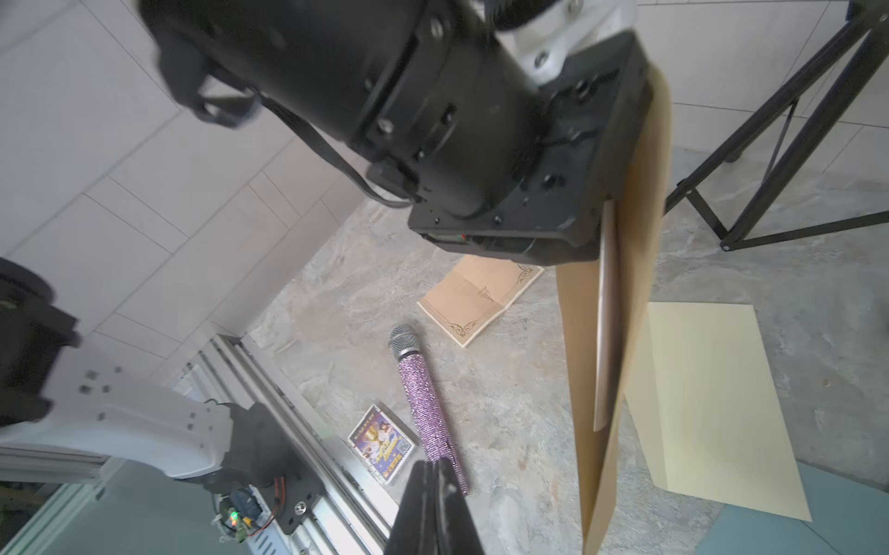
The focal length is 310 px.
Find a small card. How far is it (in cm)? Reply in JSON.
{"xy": [381, 444], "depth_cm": 43.8}
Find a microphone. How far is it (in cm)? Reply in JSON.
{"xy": [427, 413], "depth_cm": 42.0}
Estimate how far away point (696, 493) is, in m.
0.33
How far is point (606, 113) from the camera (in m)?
0.10
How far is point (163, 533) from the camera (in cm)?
48.2
